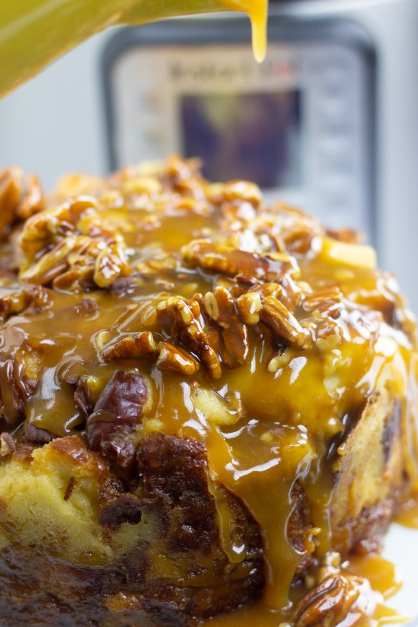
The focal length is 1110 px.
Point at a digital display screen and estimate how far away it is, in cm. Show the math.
Pixel: (245, 135)
Edges: (181, 120), (301, 149)
Apparent size = √((301 - 181)² + (149 - 120)²) = 123 px
True size ≈ 5.1 cm
Depth = focal length × true size / apparent size = 1110 × 5.1 / 123 = 46.0 cm
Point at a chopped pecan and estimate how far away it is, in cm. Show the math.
Pixel: (238, 260)
Edges: (181, 251), (299, 271)
Apparent size = √((299 - 181)² + (271 - 251)²) = 120 px
True size ≈ 3.1 cm
Depth = focal length × true size / apparent size = 1110 × 3.1 / 120 = 28.7 cm
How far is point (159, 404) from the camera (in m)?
0.271
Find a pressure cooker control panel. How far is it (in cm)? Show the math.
Pixel: (251, 112)
Edges: (104, 69), (372, 148)
Apparent size = √((372 - 104)² + (148 - 69)²) = 279 px
True size ≈ 11.4 cm
Depth = focal length × true size / apparent size = 1110 × 11.4 / 279 = 45.4 cm
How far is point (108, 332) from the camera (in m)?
0.278
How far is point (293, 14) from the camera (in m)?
0.434
